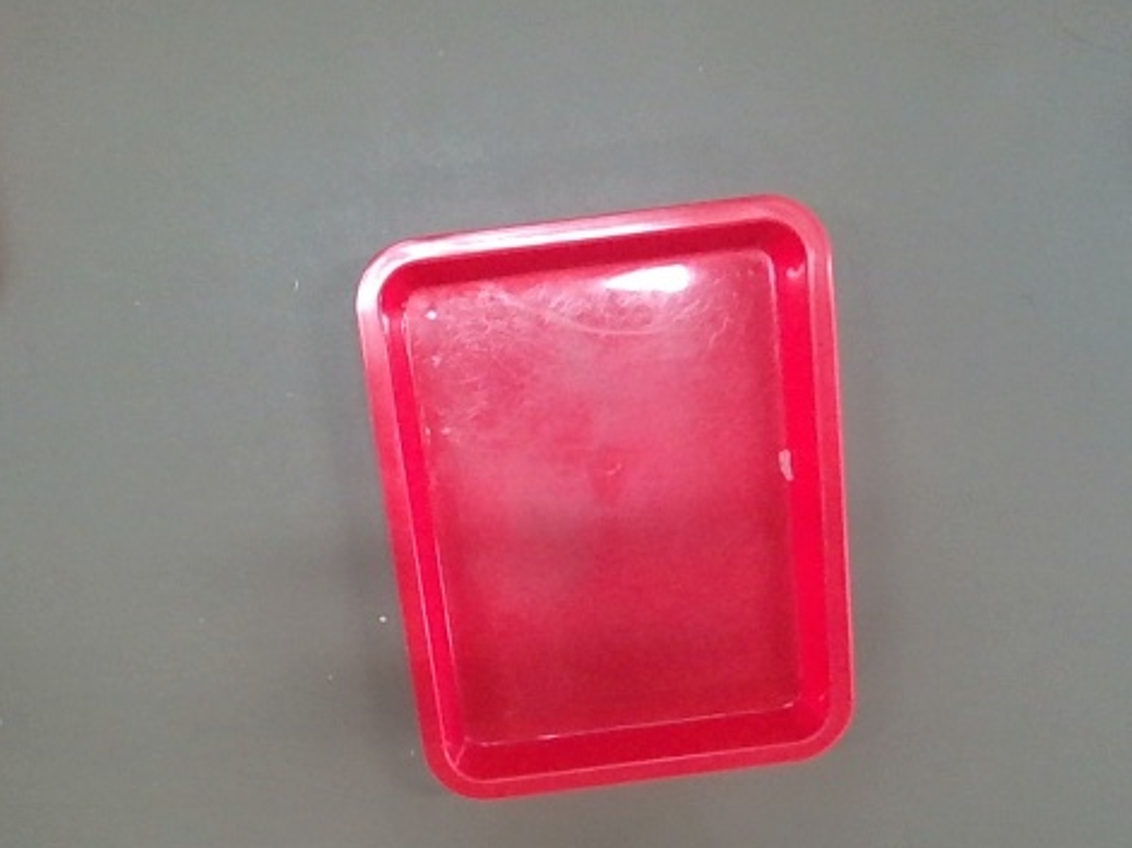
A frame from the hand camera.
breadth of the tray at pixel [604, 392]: 26.1 cm.
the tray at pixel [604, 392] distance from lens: 54.9 cm.
